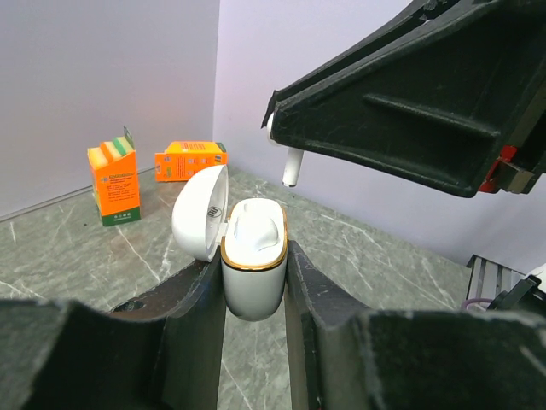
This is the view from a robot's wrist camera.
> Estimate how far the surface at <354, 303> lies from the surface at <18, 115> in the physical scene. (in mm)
Approx. 682 mm
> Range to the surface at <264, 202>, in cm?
Approx. 13.3 cm
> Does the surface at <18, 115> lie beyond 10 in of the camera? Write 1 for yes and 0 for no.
1
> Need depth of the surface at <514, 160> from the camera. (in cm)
Approx. 12.5 cm
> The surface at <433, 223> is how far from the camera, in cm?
Approx. 69.7 cm
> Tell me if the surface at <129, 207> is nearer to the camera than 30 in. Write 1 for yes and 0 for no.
1
